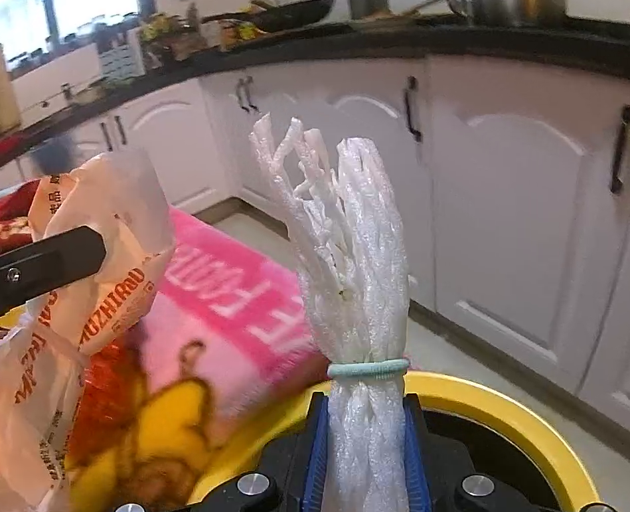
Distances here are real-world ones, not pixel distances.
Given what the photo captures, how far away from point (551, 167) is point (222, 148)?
1.436 m

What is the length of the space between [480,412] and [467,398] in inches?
0.56

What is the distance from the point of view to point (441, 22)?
913mm

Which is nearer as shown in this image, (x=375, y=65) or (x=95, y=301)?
(x=95, y=301)

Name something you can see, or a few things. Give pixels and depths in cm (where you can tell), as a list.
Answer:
- foam net (355, 295)
- yellow-rimmed bin (528, 422): 23.2 cm
- plastic bag (30, 388): 11.5 cm
- blanket (236, 295): 35.0 cm

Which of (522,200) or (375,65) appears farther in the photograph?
(375,65)

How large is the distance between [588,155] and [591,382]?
0.423 meters

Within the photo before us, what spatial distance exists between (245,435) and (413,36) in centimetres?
65.3

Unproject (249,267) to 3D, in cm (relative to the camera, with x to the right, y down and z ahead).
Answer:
(-6.2, 1.0, 38.7)

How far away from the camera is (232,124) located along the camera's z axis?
149.2 centimetres

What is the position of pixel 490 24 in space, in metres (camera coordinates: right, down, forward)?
(0.382, -0.554, 0.776)

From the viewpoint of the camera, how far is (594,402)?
0.602 meters

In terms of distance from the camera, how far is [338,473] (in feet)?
0.313

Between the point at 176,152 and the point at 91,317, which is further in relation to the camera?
the point at 176,152

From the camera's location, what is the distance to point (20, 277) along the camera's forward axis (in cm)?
11.0

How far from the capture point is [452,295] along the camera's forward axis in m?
0.865

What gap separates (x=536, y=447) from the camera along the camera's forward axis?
0.714 feet

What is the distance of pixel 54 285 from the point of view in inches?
4.88
